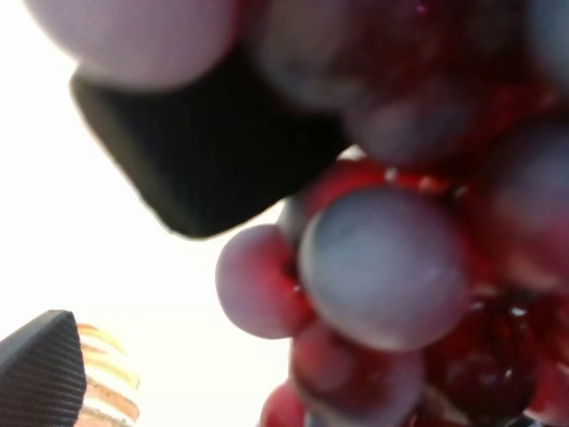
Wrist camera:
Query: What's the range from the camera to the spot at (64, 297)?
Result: The spot at (64, 297) sits about 32.5 centimeters away.
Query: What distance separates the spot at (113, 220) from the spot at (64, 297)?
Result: Straight line: 8.8 centimeters.
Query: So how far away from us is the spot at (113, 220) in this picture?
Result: 40.0 centimeters, roughly.
